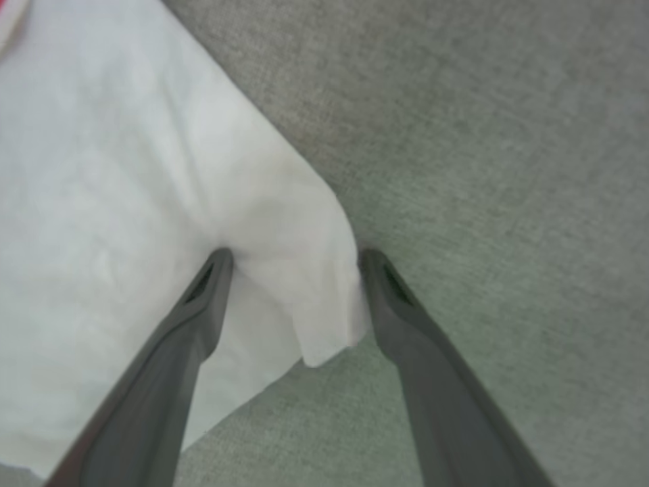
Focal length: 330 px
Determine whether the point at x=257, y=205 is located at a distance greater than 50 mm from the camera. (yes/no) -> Yes
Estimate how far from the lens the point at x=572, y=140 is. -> About 90 mm
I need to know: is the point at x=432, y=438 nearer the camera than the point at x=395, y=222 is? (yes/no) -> Yes
